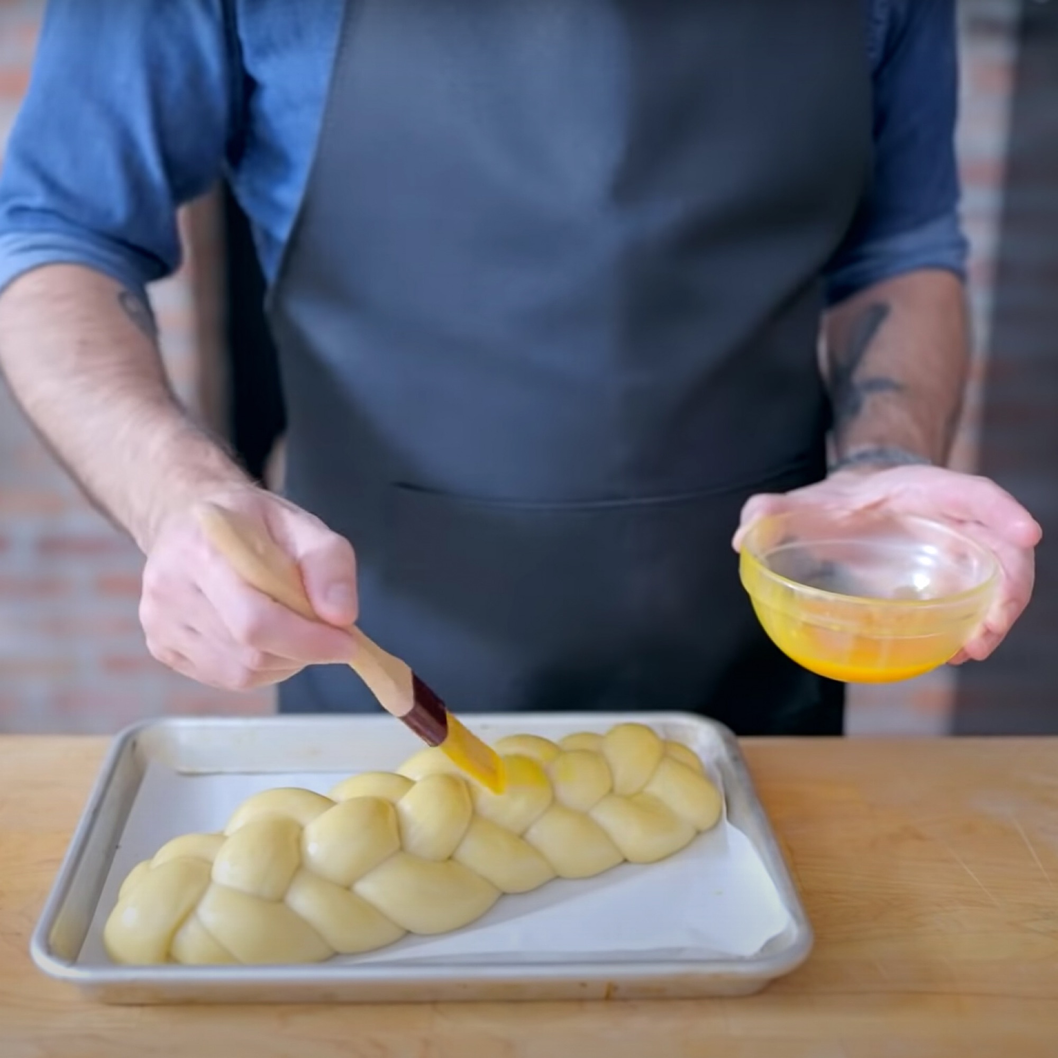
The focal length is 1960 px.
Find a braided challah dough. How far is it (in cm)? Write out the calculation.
Location: (408, 850)
Edge pixels: (103, 931), (704, 774)
Size in pixels = sqrt((704 - 103)**2 + (931 - 774)**2) = 621 px
Actual size ~ 38.1 cm
Distance = focal length * actual size / size in pixels = 1960 * 38.1 / 621 = 120.3 cm
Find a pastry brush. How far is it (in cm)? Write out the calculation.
Location: (366, 651)
Edge pixels: (201, 505), (501, 785)
Size in pixels = sqrt((501 - 201)**2 + (785 - 505)**2) = 410 px
Actual size ~ 23.5 cm
Distance = focal length * actual size / size in pixels = 1960 * 23.5 / 410 = 112.3 cm
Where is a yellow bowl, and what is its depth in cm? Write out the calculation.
Location: (866, 591)
Edge pixels: (741, 576), (987, 604)
Size in pixels = sqrt((987 - 741)**2 + (604 - 576)**2) = 248 px
Actual size ~ 15.5 cm
Distance = focal length * actual size / size in pixels = 1960 * 15.5 / 248 = 122.5 cm
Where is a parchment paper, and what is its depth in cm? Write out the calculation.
Location: (517, 924)
Edge pixels: (120, 840), (782, 924)
Size in pixels = sqrt((782 - 120)**2 + (924 - 840)**2) = 667 px
Actual size ~ 40.7 cm
Distance = focal length * actual size / size in pixels = 1960 * 40.7 / 667 = 119.6 cm
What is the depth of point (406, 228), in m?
1.386
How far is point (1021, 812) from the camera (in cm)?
129.4
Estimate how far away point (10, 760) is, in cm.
134.2
